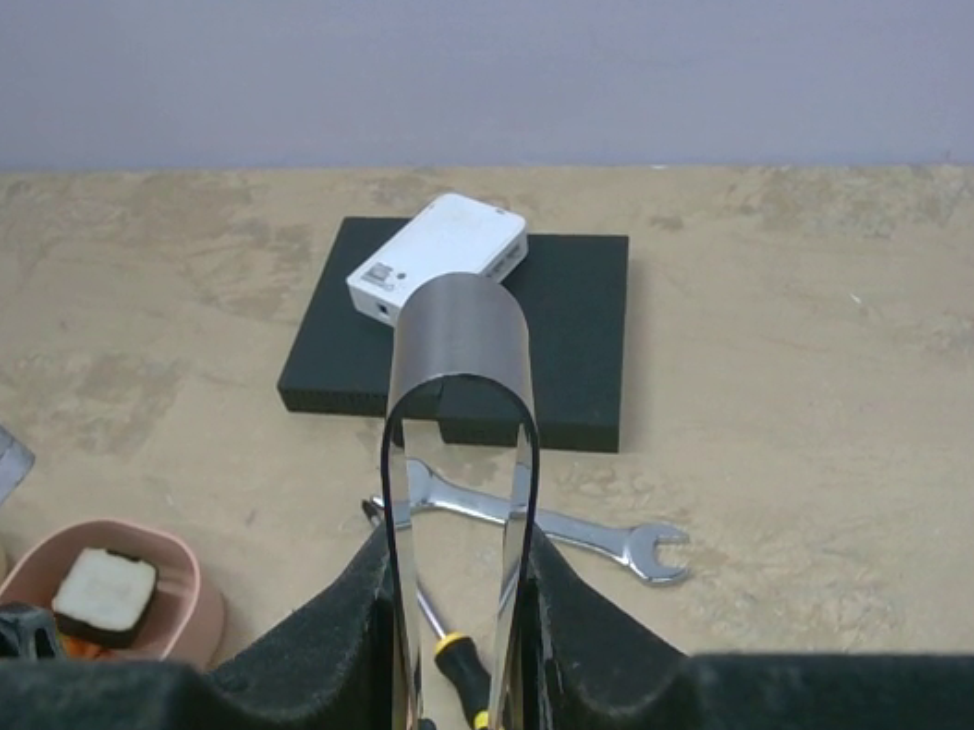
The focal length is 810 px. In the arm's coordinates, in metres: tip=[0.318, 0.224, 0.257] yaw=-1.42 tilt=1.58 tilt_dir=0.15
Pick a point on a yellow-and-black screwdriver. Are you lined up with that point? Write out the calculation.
Yellow-and-black screwdriver: pixel (457, 660)
Going straight down, the gripper lands at: (459, 556)
Gap right in the picture ≈ -0.033 m
Gap up in the picture ≈ 0.086 m, after correcting for the viewing angle (in raw pixels, the point is below the landing spot)
Picture right, in the arm's axes = (cos(yaw), sin(yaw)) = (cos(-1.42), sin(-1.42)) = (0.150, -0.989)
Picture up, in the arm's axes = (-sin(yaw), cos(yaw)) = (0.989, 0.150)
Move = gap right × picture right + gap up × picture up = -0.033 × (0.150, -0.989) + 0.086 × (0.989, 0.150) = (0.080, 0.046) m
Goal = tip + move = (0.318, 0.224) + (0.080, 0.046) = (0.398, 0.270) m
Distance to move = √(0.080² + 0.046²) = 0.092 m
Lined up (within 0.02 m)? 0.092 ≥ 0.02, so no
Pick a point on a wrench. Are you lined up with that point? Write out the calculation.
Wrench: pixel (625, 546)
Going straight down, the gripper lands at: (459, 556)
Gap right in the picture ≈ 0.049 m
Gap up in the picture ≈ 0.148 m
Picture right, in the arm's axes = (cos(yaw), sin(yaw)) = (cos(-1.42), sin(-1.42)) = (0.150, -0.989)
Picture up, in the arm's axes = (-sin(yaw), cos(yaw)) = (0.989, 0.150)
Move = gap right × picture right + gap up × picture up = 0.049 × (0.150, -0.989) + 0.148 × (0.989, 0.150) = (0.154, -0.026) m
Goal = tip + move = (0.318, 0.224) + (0.154, -0.026) = (0.472, 0.198) m
Distance to move = √(0.154² + (-0.026)²) = 0.156 m
Lined up (within 0.02 m)? 0.156 ≥ 0.02, so no
